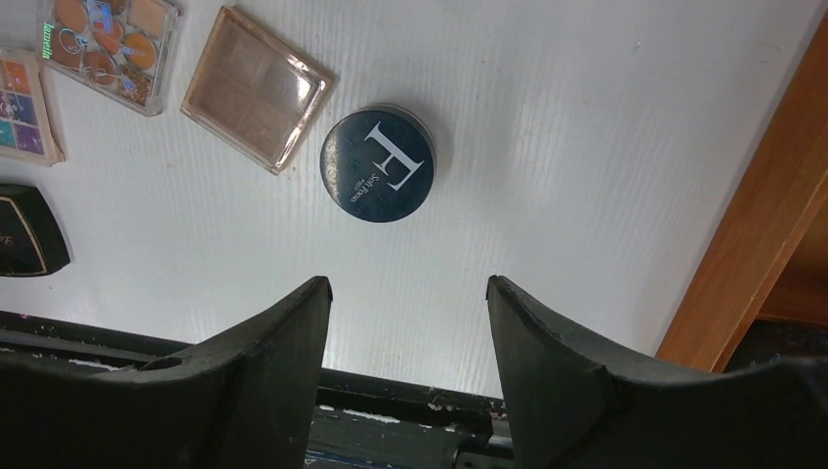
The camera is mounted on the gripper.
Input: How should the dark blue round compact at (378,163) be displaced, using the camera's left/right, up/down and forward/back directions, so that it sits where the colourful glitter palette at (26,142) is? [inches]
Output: left 9.1, up 0.9, forward 1.7
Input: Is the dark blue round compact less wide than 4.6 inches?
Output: yes
